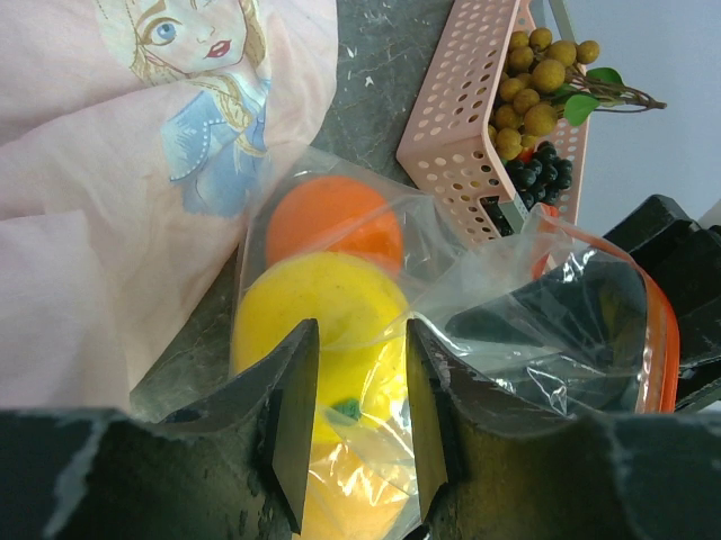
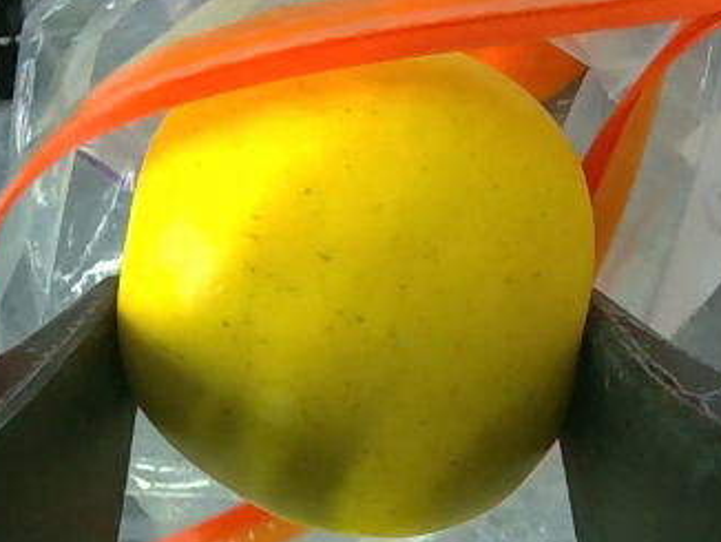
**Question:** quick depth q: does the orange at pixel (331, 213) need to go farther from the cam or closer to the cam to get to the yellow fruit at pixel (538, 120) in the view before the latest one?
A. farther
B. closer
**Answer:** A. farther

